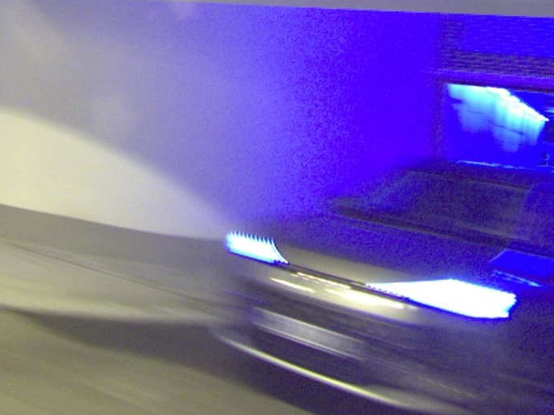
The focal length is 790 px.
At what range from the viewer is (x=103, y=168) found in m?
7.75

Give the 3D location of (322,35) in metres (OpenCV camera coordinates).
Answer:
(0.46, -1.76, 8.27)

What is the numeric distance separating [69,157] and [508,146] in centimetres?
1697

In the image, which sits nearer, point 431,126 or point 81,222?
point 81,222

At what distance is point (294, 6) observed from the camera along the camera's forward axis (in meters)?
5.52

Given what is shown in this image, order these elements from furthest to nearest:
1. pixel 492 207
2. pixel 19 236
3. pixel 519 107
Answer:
pixel 519 107 → pixel 19 236 → pixel 492 207

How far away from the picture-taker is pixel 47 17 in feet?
25.3

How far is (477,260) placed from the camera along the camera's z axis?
15.4 ft

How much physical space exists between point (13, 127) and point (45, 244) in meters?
1.21

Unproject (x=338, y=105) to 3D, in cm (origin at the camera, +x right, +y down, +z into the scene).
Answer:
(65, -108, 863)

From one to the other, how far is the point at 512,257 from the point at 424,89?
266 inches

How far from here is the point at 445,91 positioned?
11.9m

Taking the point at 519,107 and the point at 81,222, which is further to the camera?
the point at 519,107

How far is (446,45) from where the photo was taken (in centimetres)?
1170

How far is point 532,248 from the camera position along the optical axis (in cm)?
527

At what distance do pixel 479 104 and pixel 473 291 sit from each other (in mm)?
12425

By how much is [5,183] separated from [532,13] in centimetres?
543

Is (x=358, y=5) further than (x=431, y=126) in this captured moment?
No

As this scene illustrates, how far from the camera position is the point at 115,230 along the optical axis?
25.5ft

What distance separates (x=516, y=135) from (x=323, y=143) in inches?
659

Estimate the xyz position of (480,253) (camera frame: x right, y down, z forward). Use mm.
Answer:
(1236, 260, 5055)

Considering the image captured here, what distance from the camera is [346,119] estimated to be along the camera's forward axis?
871 centimetres

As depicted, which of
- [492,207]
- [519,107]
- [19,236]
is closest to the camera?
[492,207]
